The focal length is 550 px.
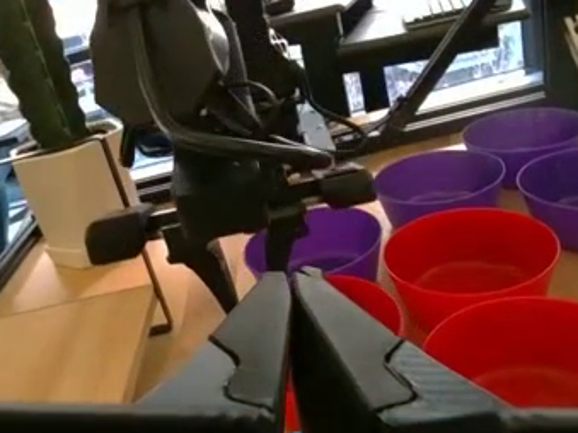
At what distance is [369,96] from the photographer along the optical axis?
1.23 meters

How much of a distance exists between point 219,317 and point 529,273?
252 millimetres

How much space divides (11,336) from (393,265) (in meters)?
0.31

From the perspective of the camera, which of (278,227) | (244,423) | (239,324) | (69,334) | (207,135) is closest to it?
(244,423)

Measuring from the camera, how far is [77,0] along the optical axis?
2991mm

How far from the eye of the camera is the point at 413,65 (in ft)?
3.60

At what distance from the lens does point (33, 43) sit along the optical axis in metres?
0.54

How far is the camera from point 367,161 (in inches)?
28.47

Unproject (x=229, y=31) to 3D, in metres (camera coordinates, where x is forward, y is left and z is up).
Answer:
(0.351, 0.039, 0.120)

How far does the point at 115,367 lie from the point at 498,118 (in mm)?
480

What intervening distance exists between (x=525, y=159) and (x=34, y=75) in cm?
50.2

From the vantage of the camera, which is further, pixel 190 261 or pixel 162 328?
pixel 162 328

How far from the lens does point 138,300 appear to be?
0.45 metres

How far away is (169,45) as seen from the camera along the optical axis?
0.28 metres

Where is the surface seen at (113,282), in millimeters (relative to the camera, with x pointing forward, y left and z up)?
(573, 187, -70)

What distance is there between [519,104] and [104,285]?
556mm

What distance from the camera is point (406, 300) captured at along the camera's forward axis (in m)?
0.41

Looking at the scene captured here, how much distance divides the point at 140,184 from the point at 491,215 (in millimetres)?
499

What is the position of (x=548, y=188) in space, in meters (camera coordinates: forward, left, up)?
(0.514, -0.229, 0.026)

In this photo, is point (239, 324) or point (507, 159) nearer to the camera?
point (239, 324)

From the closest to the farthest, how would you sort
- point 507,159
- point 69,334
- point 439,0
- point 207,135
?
point 207,135 < point 69,334 < point 507,159 < point 439,0

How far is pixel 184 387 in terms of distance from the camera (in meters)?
0.06
